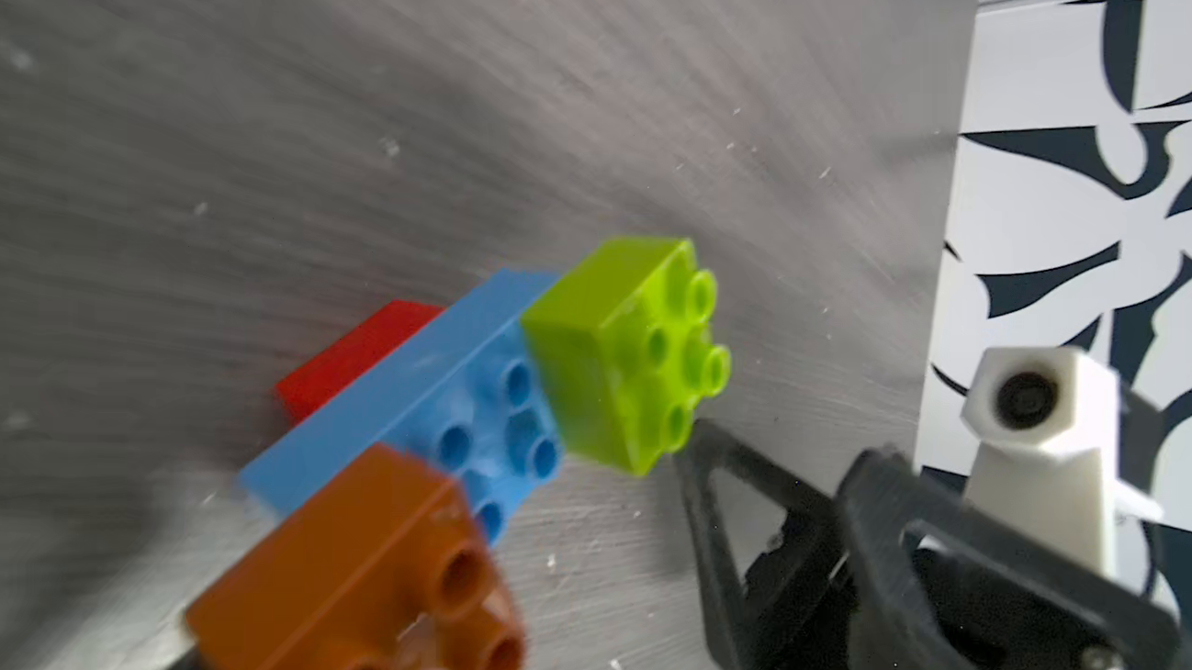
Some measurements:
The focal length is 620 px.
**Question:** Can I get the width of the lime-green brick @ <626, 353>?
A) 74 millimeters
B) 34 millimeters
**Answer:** B

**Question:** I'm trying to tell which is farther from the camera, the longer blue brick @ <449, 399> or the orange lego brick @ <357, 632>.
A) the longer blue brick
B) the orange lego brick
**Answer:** A

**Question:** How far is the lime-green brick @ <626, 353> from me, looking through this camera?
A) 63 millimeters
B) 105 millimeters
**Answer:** B

